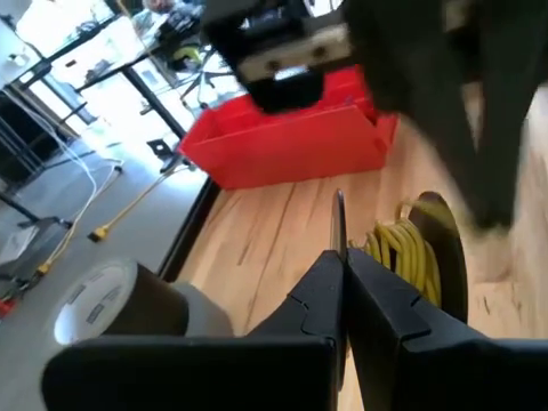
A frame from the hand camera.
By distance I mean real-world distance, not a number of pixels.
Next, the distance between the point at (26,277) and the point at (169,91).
approx. 185 centimeters
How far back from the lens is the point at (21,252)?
approx. 294 centimeters
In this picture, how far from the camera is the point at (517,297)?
approx. 28 centimeters
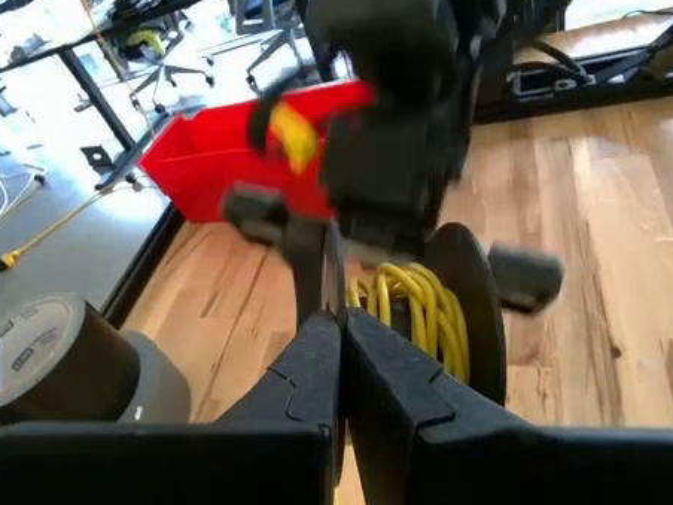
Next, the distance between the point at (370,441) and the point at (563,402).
approx. 29 centimeters
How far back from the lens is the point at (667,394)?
approx. 31 centimeters
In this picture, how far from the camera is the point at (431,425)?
approx. 6 centimeters
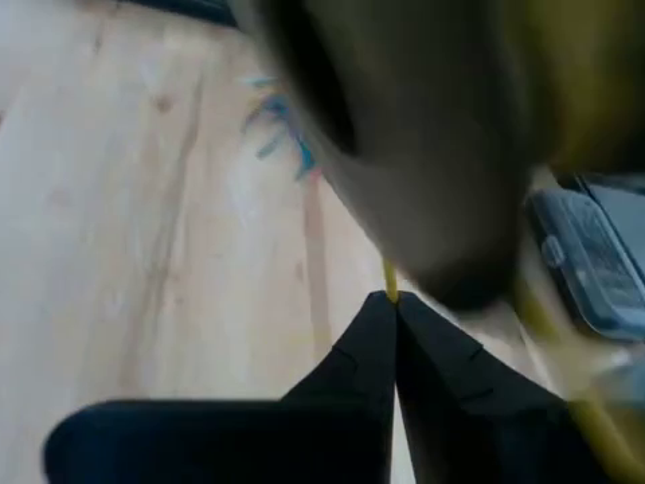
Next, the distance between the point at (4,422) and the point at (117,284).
approx. 8 centimeters
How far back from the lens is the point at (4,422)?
approx. 21 centimeters
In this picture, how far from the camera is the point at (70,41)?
approx. 38 centimeters
